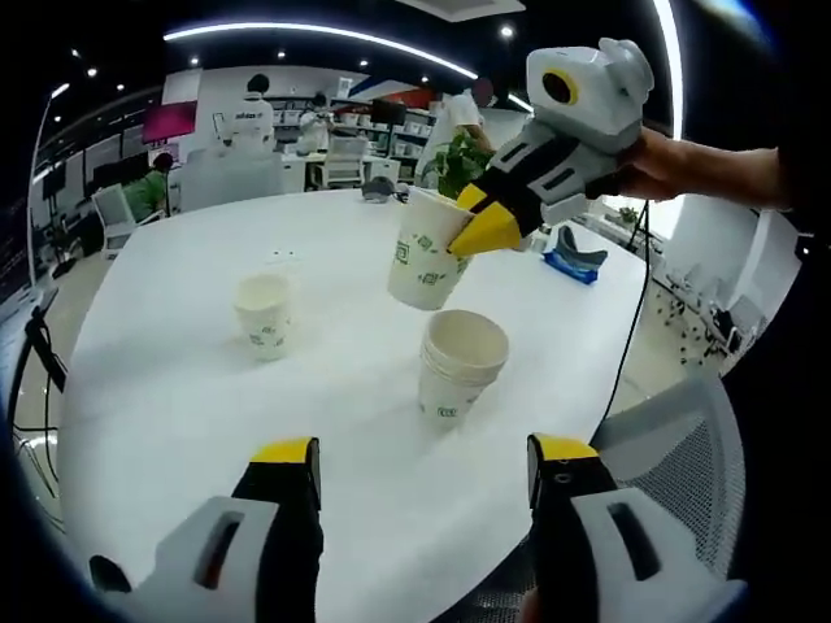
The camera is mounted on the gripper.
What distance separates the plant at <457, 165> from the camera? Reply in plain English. The plant at <457, 165> has a depth from the camera of 70.5 cm.
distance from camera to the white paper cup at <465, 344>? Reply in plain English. The depth of the white paper cup at <465, 344> is 25.7 cm.
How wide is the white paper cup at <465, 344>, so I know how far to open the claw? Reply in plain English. Measured across, the white paper cup at <465, 344> comes to 6.5 cm.
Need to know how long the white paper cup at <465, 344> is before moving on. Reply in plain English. End to end, the white paper cup at <465, 344> spans about 11.0 cm.
